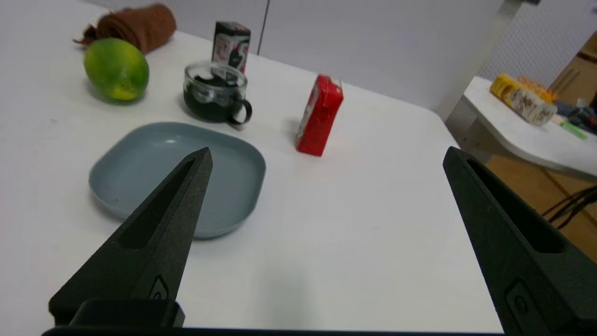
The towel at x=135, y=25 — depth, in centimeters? Its depth is about 42.7 centimeters.
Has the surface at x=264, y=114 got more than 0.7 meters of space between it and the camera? No.
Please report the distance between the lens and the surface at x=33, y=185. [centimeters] That's 24.0 centimeters.
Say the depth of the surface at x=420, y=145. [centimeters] 50.7 centimeters, roughly.
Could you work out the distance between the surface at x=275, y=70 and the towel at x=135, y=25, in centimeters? Somewhere around 24.6 centimeters.
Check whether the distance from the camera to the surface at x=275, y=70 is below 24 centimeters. No.
